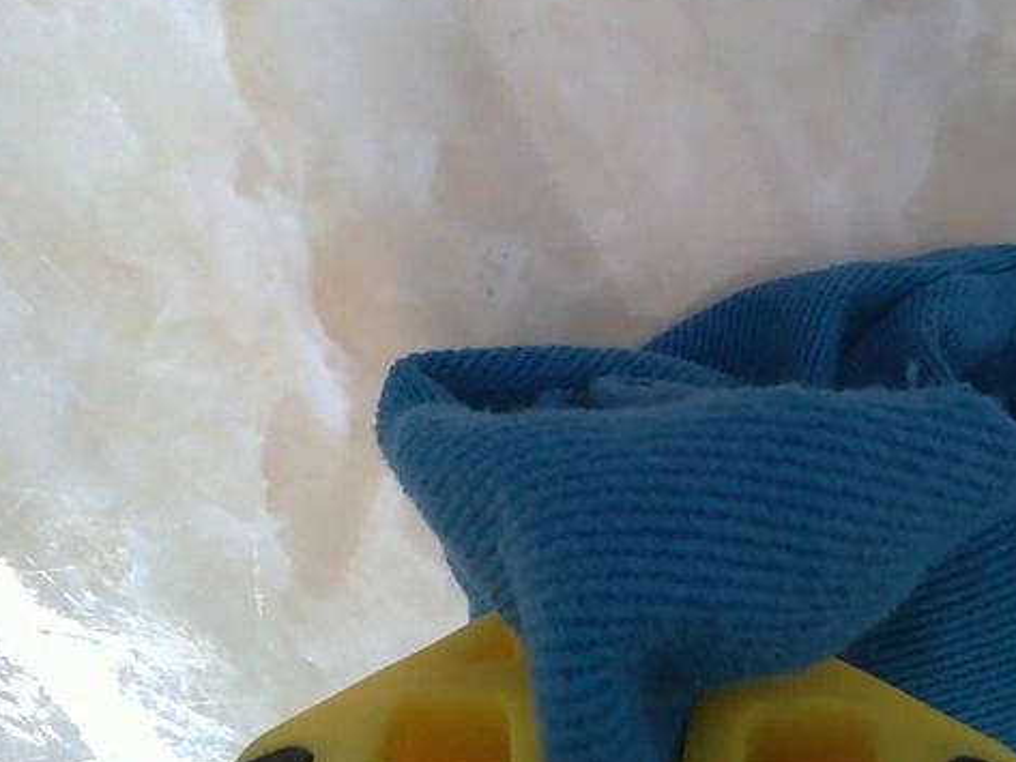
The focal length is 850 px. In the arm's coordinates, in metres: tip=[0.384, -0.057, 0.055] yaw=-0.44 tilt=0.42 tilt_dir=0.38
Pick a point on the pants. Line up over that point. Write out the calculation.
Pants: at (767, 499)
Where the gripper would land: (553, 532)
Gap right in the image ≈ 0.002 m
Gap up in the image ≈ 0.028 m
Image right, in the arm's axes = (cos(yaw), sin(yaw)) = (cos(-0.44), sin(-0.44)) = (0.905, -0.426)
Image up, in the arm's axes = (-sin(yaw), cos(yaw)) = (0.426, 0.905)
Move = gap right × image right + gap up × image up = 0.002 × (0.905, -0.426) + 0.028 × (0.426, 0.905) = (0.014, 0.024) m
New position = tip + move = (0.384, -0.057) + (0.014, 0.024) = (0.398, -0.033) m
Distance to move = √(0.014² + 0.024²) = 0.028 m
Lined up to begin with (within 0.02 m)? 0.028 ≥ 0.02, so no
